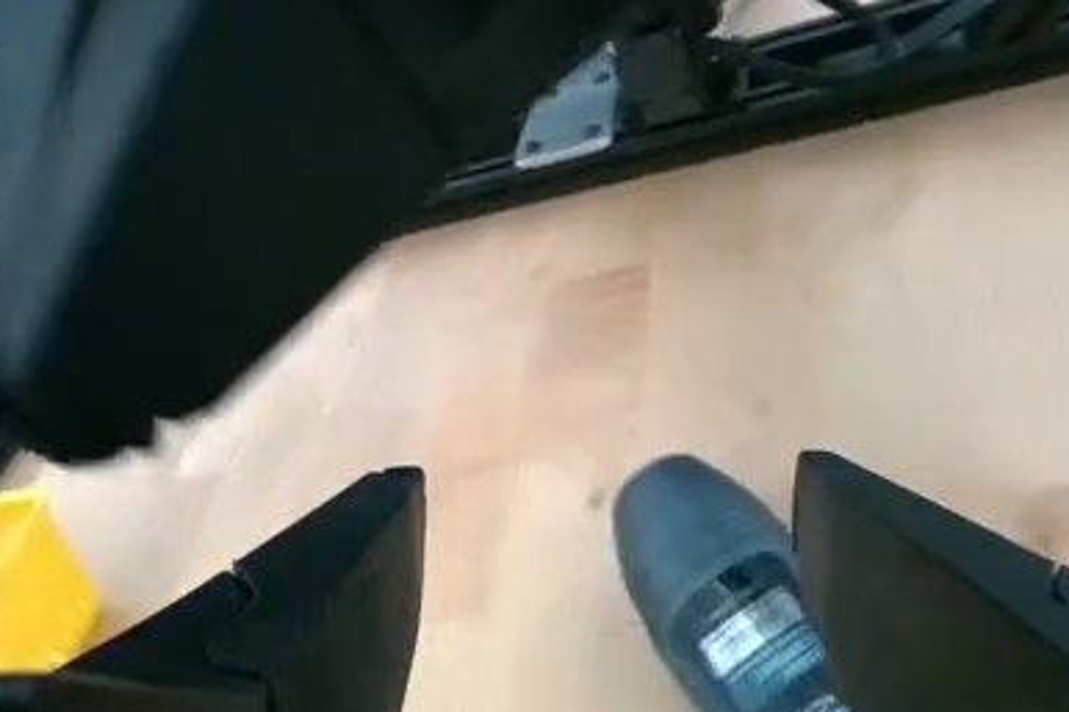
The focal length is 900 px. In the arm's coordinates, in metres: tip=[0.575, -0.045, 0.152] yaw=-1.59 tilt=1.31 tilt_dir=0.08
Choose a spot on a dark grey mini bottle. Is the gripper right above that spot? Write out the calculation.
Dark grey mini bottle: at (743, 630)
Spot straight below the gripper: (602, 483)
Error right in the picture ≈ 0.005 m
Error up in the picture ≈ 0.049 m (measured in the arm's xy plane; from this camera angle, the point appears below the landing spot)
Picture right, in the arm's axes = (cos(yaw), sin(yaw)) = (cos(-1.59), sin(-1.59)) = (-0.019, -1.000)
Picture up, in the arm's axes = (-sin(yaw), cos(yaw)) = (1.000, -0.019)
Move = error right * picture right + error up * picture up = 0.005 * (-0.019, -1.000) + 0.049 * (1.000, -0.019) = (0.049, -0.006) m
Goal = tip + move = (0.575, -0.045) + (0.049, -0.006) = (0.624, -0.051) m
Length of the move = sqrt(0.049^2 + (-0.006)^2) = 0.049 m
Lined up (within 0.02 m)? 0.049 >= 0.02, so no
